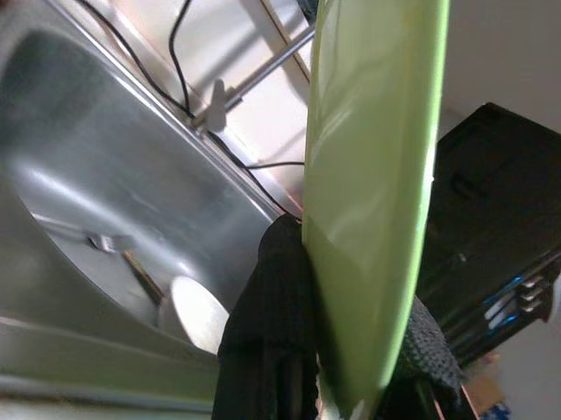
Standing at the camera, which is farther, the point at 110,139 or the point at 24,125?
the point at 110,139

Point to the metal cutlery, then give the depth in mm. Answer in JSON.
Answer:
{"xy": [114, 250], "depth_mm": 488}

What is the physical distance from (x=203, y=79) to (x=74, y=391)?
537 millimetres

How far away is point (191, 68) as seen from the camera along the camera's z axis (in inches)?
21.77

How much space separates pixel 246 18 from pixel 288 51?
90 millimetres

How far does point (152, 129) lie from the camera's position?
1.530ft

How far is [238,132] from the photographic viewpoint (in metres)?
0.658

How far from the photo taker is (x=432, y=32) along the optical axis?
0.161 feet

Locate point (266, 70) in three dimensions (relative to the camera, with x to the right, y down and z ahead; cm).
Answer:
(-2.4, -21.0, 52.3)

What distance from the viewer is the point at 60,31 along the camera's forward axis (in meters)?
0.342

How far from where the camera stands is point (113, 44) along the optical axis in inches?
18.16

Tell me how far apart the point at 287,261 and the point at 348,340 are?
0.019 meters

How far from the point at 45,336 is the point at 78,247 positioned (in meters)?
0.373

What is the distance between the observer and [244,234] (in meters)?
0.623

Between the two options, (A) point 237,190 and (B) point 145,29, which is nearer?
(B) point 145,29

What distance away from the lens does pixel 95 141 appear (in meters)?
0.438

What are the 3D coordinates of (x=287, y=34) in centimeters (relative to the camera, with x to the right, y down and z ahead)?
(0.9, -27.3, 54.1)

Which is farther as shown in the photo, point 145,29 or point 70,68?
point 145,29
